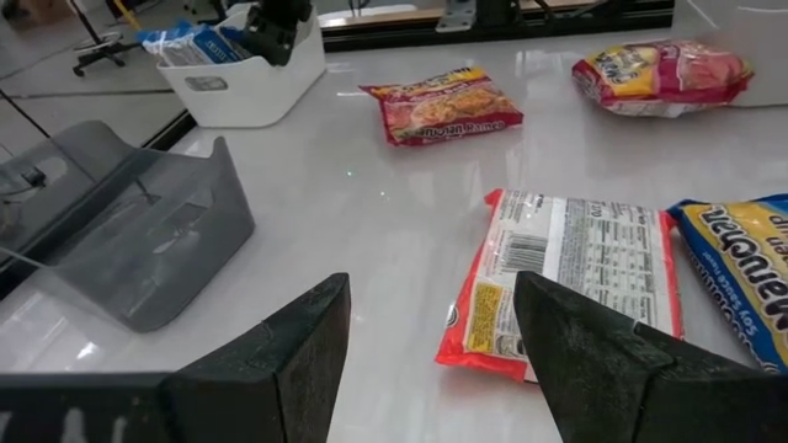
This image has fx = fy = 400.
**Shove the blue packet at [734, 233] toward the chicken packet at [445, 108]: does it go right or left in this picture?**
left

**For a person facing the camera, which one is on their left, the chicken packet at [445, 108] or the blue packet at [734, 233]?**
the blue packet

